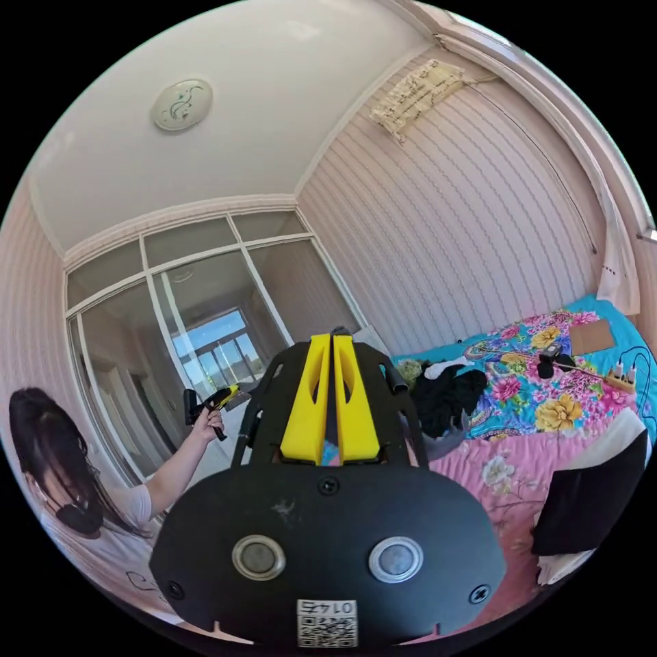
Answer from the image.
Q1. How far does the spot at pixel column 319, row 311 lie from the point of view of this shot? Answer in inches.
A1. about 87.2 in

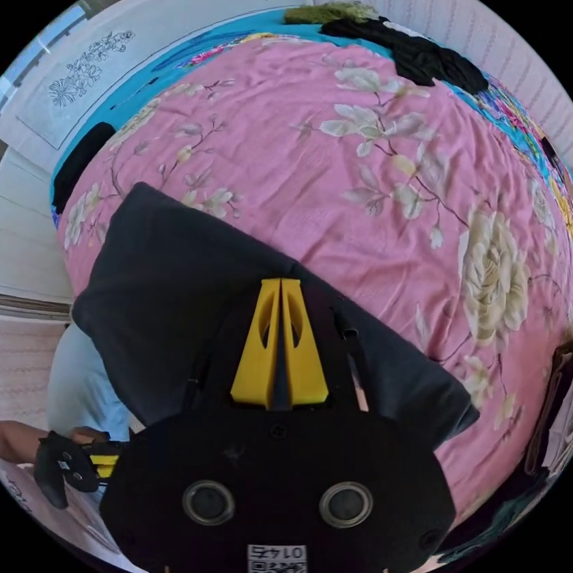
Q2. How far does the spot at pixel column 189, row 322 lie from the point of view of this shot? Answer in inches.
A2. about 6.2 in

